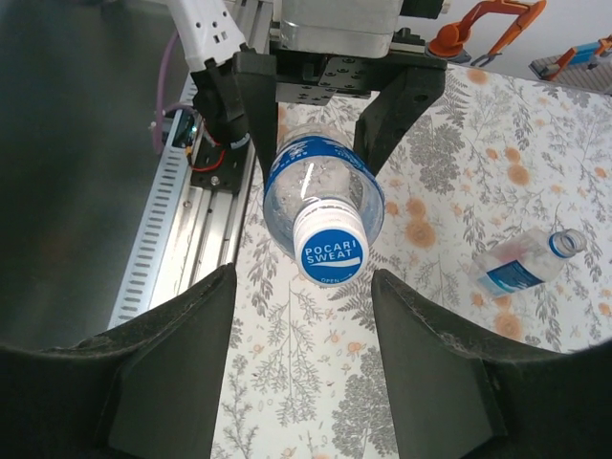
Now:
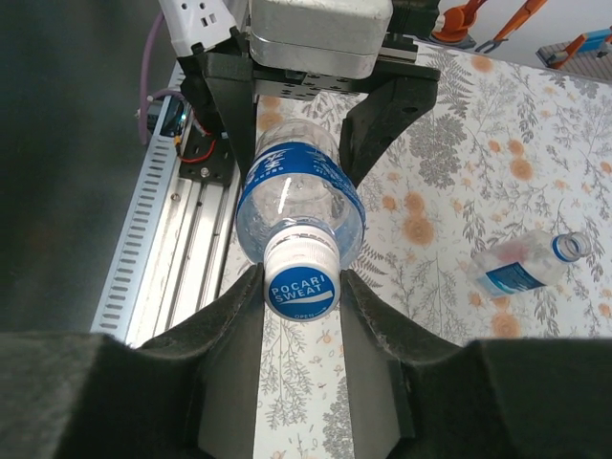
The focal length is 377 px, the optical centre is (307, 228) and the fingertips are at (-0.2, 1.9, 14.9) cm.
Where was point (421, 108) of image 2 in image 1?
[431, 96]
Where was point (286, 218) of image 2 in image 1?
[311, 196]
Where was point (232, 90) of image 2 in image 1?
[258, 85]
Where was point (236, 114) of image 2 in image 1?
[260, 109]
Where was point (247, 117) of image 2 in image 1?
[270, 113]
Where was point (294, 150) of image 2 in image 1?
[314, 141]
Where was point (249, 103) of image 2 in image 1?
[272, 100]
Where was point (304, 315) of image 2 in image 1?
[330, 279]
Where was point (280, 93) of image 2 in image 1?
[297, 97]
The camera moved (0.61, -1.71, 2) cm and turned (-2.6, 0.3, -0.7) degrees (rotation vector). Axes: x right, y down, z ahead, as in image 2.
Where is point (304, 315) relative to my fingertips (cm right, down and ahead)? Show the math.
Match in image 1: (330, 279)
Lens distortion: small
With the camera's turn undone = (330, 279) rotated by (2.6, -0.3, 0.7) degrees = (327, 262)
Shift in y = 262 − 315 = -53 px
Pixels from centre = 262 − 228 = 34 px
Depth = (focal length × move down − pixels from centre × move ahead) ÷ shift = (377 × (-1.71) − 34 × 2) ÷ (-53) = (-644.67 − 68) ÷ (-53) = -712.67 ÷ (-53) = 13.4 cm
Right of the camera = (x − centre x) × depth ÷ focal length = (304 − 307) × 13.4 ÷ 377 = -0.1 cm
Down from the camera = (y − centre y) × depth ÷ focal length = (315 − 228) × 13.4 ÷ 377 = 3.1 cm
From the fingertips = (right, down, depth) − fingertips = (-0.1, 3.1, 13.4) − (-0.2, 1.9, 14.9) = (0.1, 1.2, -1.5) cm
Between the fingers? yes
